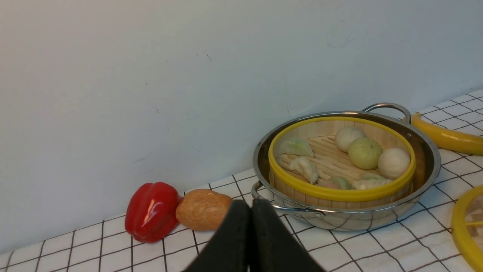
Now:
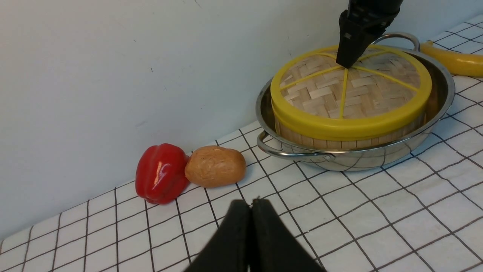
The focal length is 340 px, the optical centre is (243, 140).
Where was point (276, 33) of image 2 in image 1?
[277, 91]
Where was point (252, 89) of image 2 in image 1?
[249, 139]
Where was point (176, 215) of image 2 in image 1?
[162, 256]
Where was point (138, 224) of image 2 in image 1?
[122, 260]
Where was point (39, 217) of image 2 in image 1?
[22, 242]
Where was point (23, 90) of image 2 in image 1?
[33, 117]
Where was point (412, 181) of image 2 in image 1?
[394, 245]
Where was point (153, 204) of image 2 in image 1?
[140, 242]
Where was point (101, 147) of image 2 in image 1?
[96, 179]
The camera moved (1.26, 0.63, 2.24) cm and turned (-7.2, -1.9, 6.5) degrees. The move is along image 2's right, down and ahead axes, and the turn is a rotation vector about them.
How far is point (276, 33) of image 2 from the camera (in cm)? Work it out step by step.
Same point in image 1: (277, 91)
Lens distortion: small
Without the rotation = (277, 91) rotated by (7.2, 1.9, -6.5) degrees = (281, 42)
Parallax in y = 42 - 33 = 9 px, too small to triangulate
Depth by eye ≈ 57.1 cm
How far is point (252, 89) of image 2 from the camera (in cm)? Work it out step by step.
Same point in image 1: (249, 139)
Lens distortion: small
Without the rotation = (249, 139) rotated by (7.2, 1.9, -6.5) degrees = (258, 95)
Parallax in x = 258 - 252 = 6 px, too small to triangulate
Depth by eye ≈ 60.8 cm
